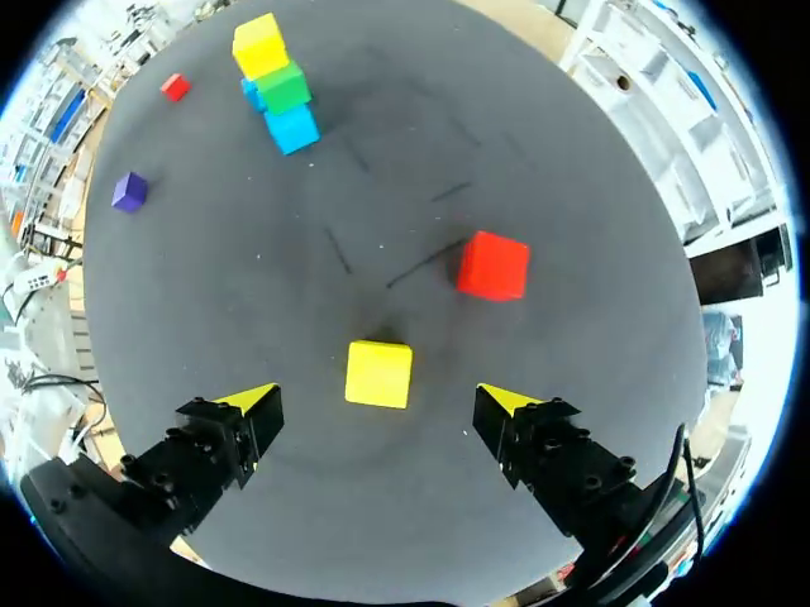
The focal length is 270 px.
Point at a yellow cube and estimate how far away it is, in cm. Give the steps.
Location: (377, 376)
Opposite edges: (347, 371), (408, 377)
Size in the image = √((408 - 347)² + (377 - 371)²) = 61 px
Real size ≈ 3.0 cm
Depth = focal length · real size / size in the image = 270 · 3.0 / 61 = 13.3 cm
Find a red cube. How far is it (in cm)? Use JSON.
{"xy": [496, 259], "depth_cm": 13.1}
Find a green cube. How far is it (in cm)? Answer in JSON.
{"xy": [282, 89], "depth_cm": 12.6}
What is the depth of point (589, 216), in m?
0.16
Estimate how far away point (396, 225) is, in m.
0.17
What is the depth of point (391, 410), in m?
0.15
